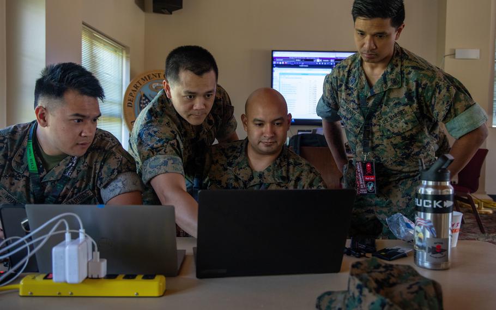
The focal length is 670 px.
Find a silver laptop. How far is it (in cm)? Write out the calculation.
Position in the image: (117, 236)
Endpoints: (29, 221), (185, 250)
Size in pixels = sqrt((185 - 29)^2 + (250 - 221)^2) = 159 px
Real size ≈ 37.0 cm
Depth = focal length * real size / size in pixels = 670 * 37.0 / 159 = 155.9 cm
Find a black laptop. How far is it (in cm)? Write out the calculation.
Position in the image: (272, 232)
Endpoints: (198, 238), (349, 224)
Size in pixels = sqrt((349 - 198)^2 + (238 - 224)^2) = 152 px
Real size ≈ 35.9 cm
Depth = focal length * real size / size in pixels = 670 * 35.9 / 152 = 158.2 cm
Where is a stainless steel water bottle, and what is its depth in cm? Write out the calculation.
Position in the image: (434, 216)
Endpoints: (431, 268), (441, 156)
Size in pixels = sqrt((441 - 431)^2 + (268 - 156)^2) = 112 px
Real size ≈ 27.4 cm
Depth = focal length * real size / size in pixels = 670 * 27.4 / 112 = 163.9 cm
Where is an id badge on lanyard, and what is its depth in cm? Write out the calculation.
Position in the image: (364, 164)
Endpoints: (364, 194), (377, 94)
Size in pixels = sqrt((377 - 364)^2 + (194 - 94)^2) = 101 px
Real size ≈ 34.9 cm
Depth = focal length * real size / size in pixels = 670 * 34.9 / 101 = 231.5 cm
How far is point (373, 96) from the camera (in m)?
2.33
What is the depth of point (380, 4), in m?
2.17
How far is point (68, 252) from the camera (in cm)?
144.2
